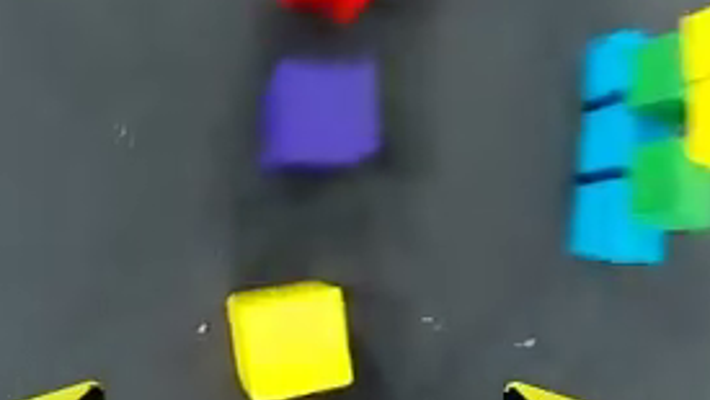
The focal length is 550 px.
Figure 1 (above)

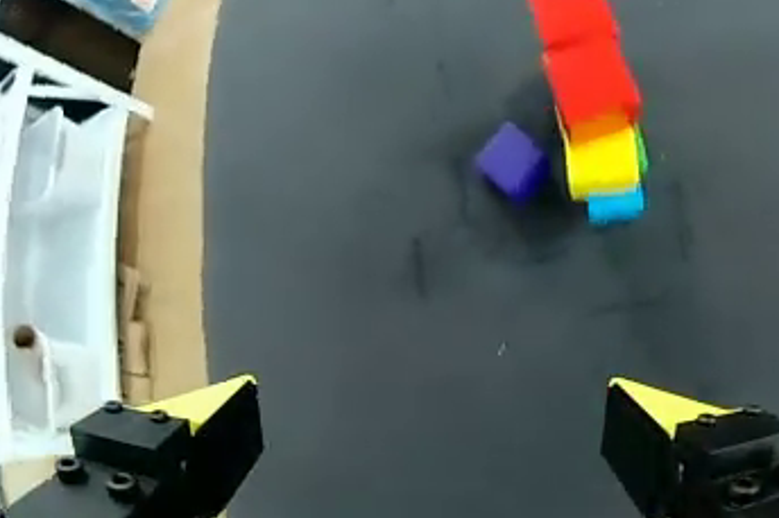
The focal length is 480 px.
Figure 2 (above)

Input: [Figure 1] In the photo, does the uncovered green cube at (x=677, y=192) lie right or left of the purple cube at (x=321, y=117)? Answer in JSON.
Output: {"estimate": "right"}
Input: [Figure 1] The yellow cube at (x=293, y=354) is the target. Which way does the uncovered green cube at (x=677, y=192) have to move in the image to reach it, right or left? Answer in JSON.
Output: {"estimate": "left"}
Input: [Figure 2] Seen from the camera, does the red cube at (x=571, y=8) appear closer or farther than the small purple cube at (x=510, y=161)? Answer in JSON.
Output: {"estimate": "closer"}
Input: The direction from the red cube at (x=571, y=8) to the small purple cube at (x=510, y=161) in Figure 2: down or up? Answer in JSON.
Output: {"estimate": "down"}
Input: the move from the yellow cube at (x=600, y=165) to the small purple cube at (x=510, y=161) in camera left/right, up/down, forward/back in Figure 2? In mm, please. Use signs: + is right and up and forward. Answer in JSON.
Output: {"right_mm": -25, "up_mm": 9, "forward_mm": 74}
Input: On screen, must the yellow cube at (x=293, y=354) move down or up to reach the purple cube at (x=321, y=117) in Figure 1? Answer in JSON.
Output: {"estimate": "up"}
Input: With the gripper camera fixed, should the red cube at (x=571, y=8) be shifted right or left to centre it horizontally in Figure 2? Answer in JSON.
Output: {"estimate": "left"}
